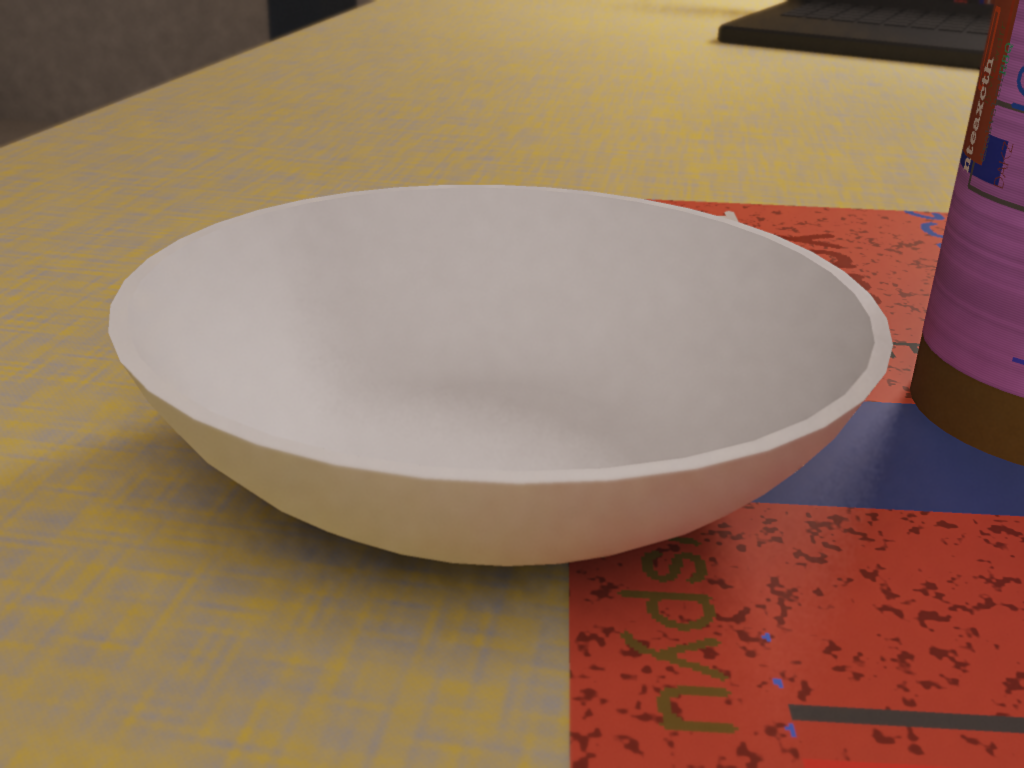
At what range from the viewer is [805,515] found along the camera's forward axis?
0.671 feet

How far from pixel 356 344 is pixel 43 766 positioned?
0.121 m

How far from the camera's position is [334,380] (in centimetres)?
23.4

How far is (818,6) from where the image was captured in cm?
86.3

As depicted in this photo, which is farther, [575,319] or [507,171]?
[507,171]

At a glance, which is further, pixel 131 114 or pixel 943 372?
pixel 131 114

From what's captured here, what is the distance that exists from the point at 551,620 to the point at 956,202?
131 mm

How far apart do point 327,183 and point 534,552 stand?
0.272 meters

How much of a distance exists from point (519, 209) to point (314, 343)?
0.062 meters

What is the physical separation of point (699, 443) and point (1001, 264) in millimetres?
71

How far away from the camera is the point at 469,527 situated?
14.8cm

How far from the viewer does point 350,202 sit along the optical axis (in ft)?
0.829

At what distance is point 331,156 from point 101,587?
28.7 centimetres

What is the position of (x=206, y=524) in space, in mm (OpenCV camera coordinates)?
(-56, 26, 196)

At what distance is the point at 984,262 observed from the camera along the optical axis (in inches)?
8.65

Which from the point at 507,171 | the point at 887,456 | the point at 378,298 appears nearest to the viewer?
the point at 887,456

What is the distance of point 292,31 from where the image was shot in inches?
89.76

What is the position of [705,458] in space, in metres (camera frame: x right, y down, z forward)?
(0.027, 0.010, 0.146)

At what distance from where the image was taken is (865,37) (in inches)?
28.18

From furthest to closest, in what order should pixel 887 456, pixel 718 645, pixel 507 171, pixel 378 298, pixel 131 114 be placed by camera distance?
pixel 131 114 → pixel 507 171 → pixel 378 298 → pixel 887 456 → pixel 718 645

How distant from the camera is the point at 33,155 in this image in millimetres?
422

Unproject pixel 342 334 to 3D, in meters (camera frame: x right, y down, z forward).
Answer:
(-0.039, -0.011, 0.243)
